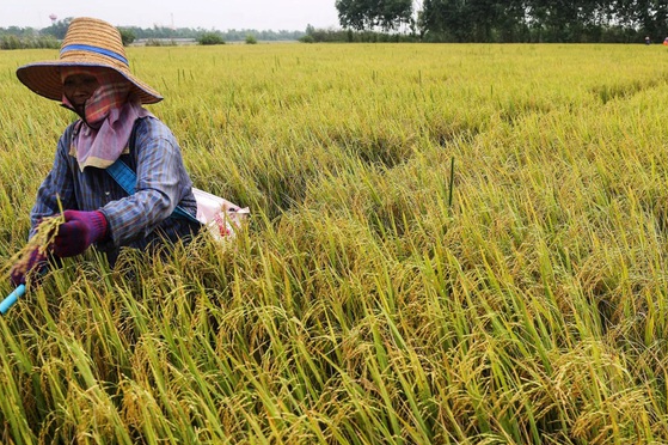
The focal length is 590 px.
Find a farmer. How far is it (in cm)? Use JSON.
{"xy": [106, 146], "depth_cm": 171.8}
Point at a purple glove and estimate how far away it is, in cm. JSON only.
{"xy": [79, 232], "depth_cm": 138.5}
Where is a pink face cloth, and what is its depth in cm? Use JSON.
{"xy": [104, 117], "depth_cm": 175.0}
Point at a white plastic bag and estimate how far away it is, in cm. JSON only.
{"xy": [219, 214], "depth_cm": 194.7}
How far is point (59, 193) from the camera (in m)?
1.899
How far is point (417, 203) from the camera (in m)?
2.150
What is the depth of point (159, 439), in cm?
101.0
